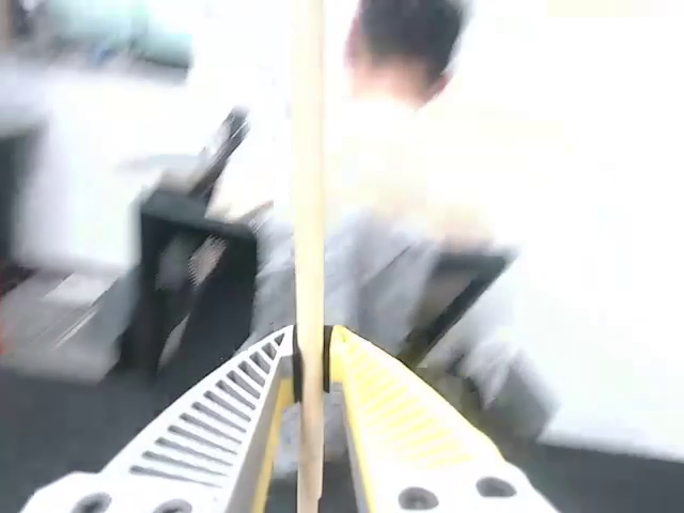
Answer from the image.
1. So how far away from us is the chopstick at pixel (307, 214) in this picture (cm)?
11.3 cm
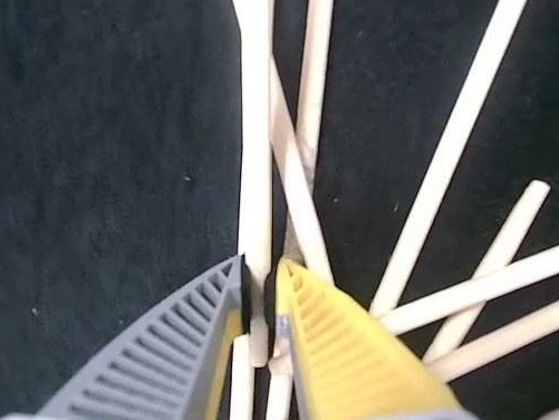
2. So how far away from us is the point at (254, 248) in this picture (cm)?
12.9 cm
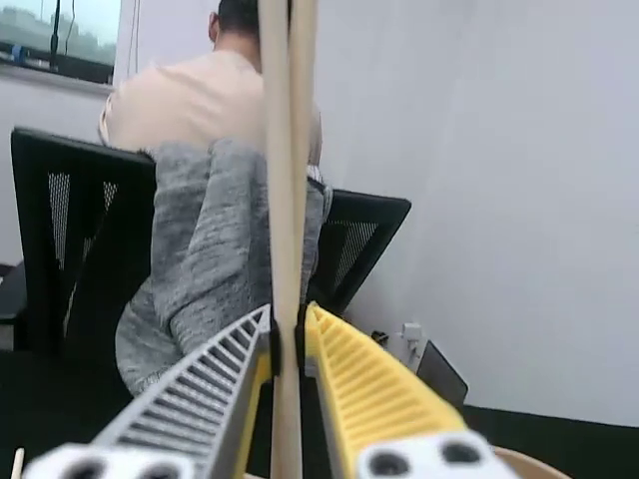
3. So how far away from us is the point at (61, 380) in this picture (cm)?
42.9 cm
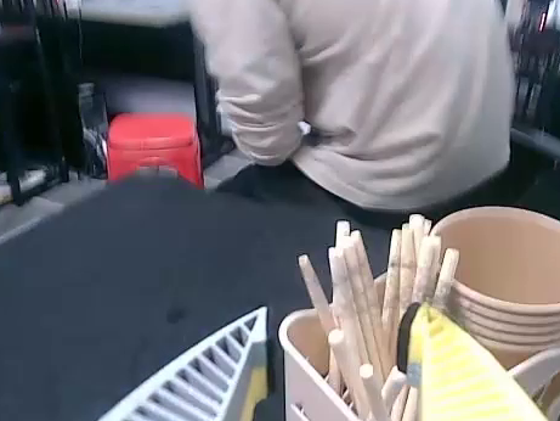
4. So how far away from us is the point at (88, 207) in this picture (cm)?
65.0 cm
